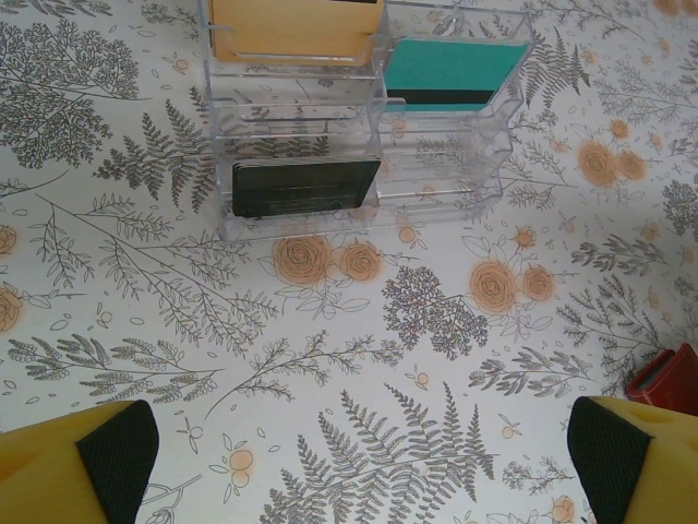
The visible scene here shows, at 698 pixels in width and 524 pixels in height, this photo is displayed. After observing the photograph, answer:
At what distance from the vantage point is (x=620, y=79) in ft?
1.407

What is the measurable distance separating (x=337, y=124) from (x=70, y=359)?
231 mm

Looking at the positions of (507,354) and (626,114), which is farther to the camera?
(626,114)

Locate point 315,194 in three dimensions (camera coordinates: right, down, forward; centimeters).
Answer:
(-2.4, -4.3, 27.2)

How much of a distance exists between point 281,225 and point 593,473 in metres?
0.235

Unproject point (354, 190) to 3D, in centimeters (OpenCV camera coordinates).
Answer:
(0.1, -4.7, 28.0)

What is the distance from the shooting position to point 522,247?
1.118 feet

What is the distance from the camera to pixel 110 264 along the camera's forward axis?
25.2 centimetres

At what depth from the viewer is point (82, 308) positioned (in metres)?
0.241

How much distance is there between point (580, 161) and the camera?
383mm

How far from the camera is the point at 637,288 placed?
1.196 ft

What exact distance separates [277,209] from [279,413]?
0.128m

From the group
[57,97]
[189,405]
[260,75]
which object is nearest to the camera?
[189,405]

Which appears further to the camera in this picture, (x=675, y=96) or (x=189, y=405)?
(x=675, y=96)

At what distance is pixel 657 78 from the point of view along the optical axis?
0.446 m

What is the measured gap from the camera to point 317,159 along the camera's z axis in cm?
24.5

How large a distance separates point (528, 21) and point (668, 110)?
179mm
